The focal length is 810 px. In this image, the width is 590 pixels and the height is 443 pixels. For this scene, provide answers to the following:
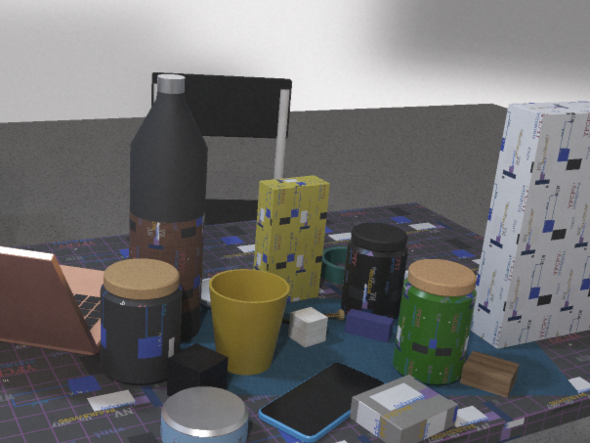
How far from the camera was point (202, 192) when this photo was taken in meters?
0.934

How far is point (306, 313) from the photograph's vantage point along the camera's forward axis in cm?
100.4

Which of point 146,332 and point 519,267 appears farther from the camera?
point 519,267

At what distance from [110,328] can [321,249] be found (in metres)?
0.348

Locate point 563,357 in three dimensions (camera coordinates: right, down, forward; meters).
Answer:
(0.338, 0.171, 1.023)

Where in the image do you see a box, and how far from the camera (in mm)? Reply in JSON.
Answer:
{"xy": [563, 217], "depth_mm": 1001}

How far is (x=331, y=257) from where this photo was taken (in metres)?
1.244

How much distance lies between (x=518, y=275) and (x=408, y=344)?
0.180 meters

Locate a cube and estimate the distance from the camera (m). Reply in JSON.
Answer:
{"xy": [196, 369], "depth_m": 0.833}

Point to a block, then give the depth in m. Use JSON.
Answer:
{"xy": [308, 327], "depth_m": 0.982}

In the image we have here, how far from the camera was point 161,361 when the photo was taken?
34.33 inches

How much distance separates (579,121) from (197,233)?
1.524ft

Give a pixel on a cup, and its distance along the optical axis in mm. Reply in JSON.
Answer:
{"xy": [247, 320], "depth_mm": 882}

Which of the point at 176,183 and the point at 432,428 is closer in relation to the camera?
the point at 432,428

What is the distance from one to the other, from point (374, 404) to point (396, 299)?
250 millimetres

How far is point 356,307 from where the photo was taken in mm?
1060

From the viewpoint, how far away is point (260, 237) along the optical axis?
107.4 centimetres

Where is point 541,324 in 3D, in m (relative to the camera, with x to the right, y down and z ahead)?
(0.319, 0.133, 1.052)

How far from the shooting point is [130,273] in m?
0.868

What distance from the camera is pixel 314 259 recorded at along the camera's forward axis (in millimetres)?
1103

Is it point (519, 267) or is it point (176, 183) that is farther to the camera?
point (519, 267)
